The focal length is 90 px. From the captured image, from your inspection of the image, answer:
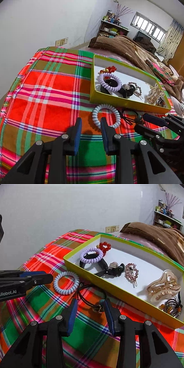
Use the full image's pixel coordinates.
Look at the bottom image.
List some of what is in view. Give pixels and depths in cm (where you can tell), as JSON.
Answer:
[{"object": "sparkly hair clip", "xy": [132, 271], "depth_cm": 16.4}, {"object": "black cord hair tie", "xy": [90, 295]}, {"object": "beaded bracelet", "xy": [171, 308]}, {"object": "purple coil tie", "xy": [91, 255]}, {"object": "yellow-green box", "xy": [119, 293], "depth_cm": 12.6}]

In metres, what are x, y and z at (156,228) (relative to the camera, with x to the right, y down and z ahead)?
(0.368, -0.274, 0.341)

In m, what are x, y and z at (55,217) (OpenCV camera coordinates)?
(-0.321, -0.532, 0.603)

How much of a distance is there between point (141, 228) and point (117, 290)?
1.283ft

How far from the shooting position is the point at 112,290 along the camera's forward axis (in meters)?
0.13

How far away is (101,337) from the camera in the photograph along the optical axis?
3.96 inches

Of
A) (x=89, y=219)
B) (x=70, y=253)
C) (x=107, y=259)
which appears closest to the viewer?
(x=70, y=253)

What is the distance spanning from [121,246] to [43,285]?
227 mm

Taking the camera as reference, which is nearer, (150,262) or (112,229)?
(150,262)

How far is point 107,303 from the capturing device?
0.342ft

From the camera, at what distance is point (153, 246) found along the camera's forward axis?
0.928ft

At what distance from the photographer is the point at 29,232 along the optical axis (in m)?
0.55

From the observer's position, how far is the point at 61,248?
26.3 cm

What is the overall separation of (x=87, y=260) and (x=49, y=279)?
0.263 feet

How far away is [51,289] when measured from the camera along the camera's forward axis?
16.0 centimetres

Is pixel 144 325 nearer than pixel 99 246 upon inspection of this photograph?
Yes

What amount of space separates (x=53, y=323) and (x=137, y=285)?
6.13 inches

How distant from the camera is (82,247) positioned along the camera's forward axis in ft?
0.68
